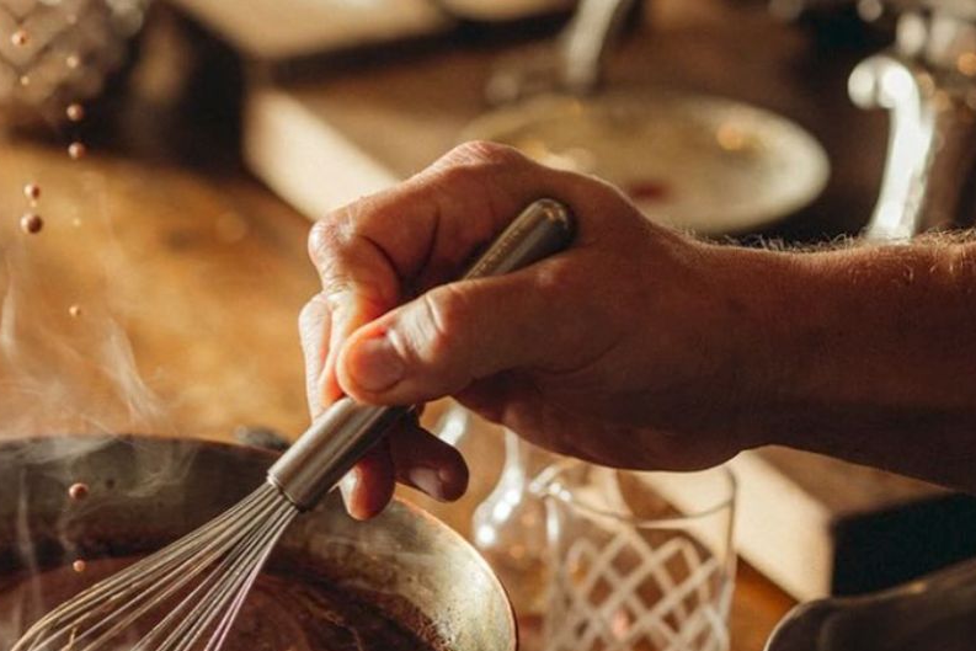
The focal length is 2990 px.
Input: The metal whisk is how far from the camera? Reply in plain English.
Output: Looks like 89.7 centimetres.
Input: Along the viewing direction, how far away is the glass tumbler at (x=635, y=609)? Reply in plain English.
Output: It's roughly 102.3 centimetres from the lens.
Input: Longest visible extent of the white plate? Reply in plain English.
Output: Roughly 15.9 centimetres at its longest.
Input: So how far away from us is the white plate in this picture? Reply in plain English.
Output: Maybe 135.7 centimetres.
